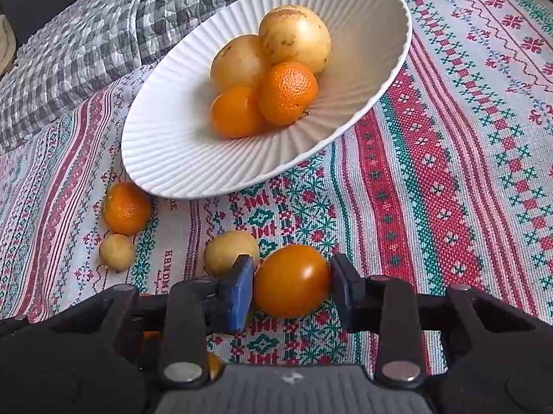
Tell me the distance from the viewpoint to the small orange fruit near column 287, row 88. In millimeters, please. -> 201
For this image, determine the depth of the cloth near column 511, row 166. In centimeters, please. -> 15.5
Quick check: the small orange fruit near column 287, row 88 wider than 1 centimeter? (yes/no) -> Yes
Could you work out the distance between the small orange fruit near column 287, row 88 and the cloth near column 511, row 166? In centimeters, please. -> 12.5
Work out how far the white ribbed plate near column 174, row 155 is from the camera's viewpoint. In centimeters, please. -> 23.3
